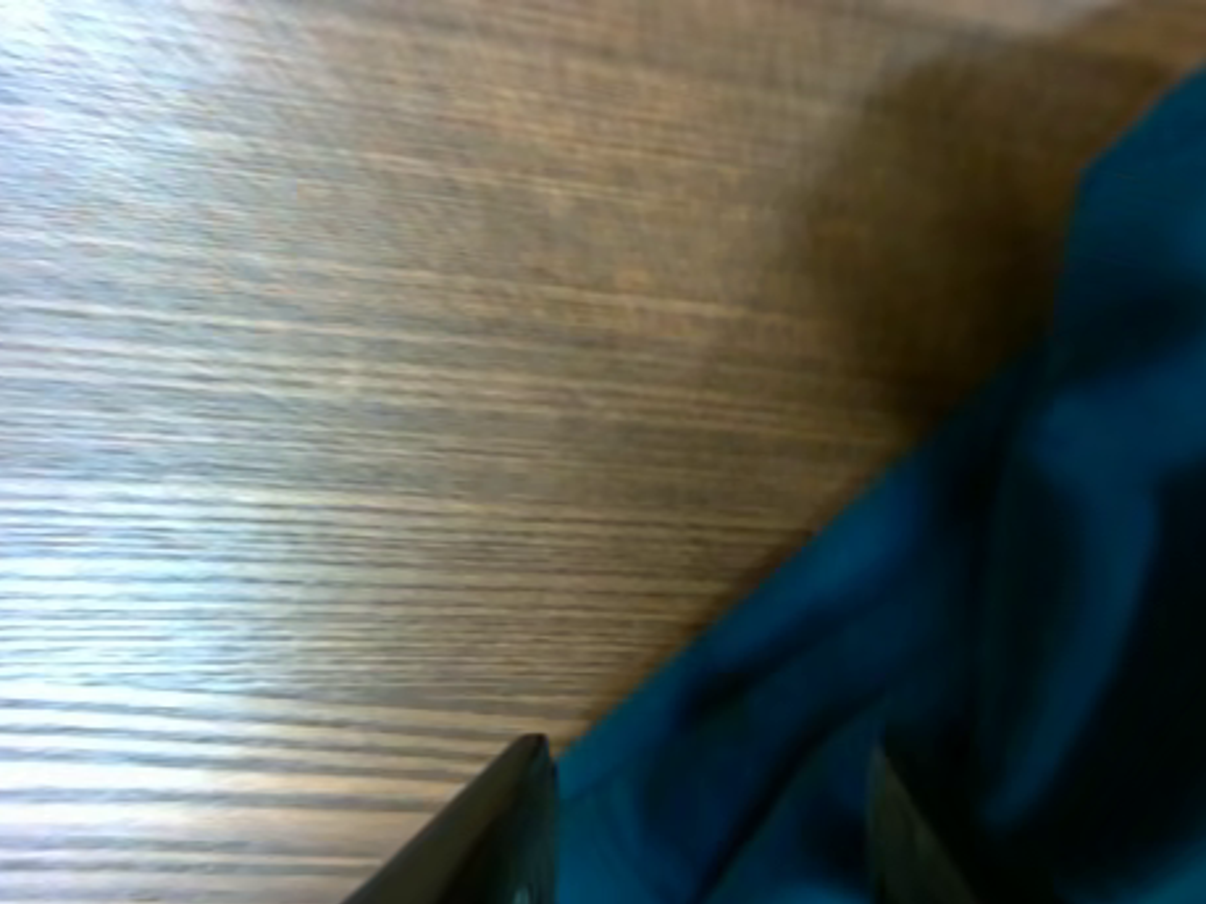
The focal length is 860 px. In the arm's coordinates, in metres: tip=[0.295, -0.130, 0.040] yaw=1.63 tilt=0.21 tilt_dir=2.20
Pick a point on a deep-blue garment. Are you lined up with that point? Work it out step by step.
Deep-blue garment: at (1175, 621)
Going straight down, the gripper lands at: (658, 568)
Gap right in the image ≈ 0.081 m
Gap up in the image ≈ -0.004 m
Image right, in the arm's axes = (cos(yaw), sin(yaw)) = (cos(1.63), sin(1.63)) = (-0.059, 0.998)
Image up, in the arm's axes = (-sin(yaw), cos(yaw)) = (-0.998, -0.059)
Move = gap right × image right + gap up × image up = 0.081 × (-0.059, 0.998) + (-0.004) × (-0.998, -0.059) = (-0.001, 0.081) m
Goal = tip + move = (0.295, -0.130) + (-0.001, 0.081) = (0.294, -0.049) m
Distance to move = √((-0.001)² + 0.081²) = 0.081 m
Lined up (within 0.02 m)? 0.081 ≥ 0.02, so no
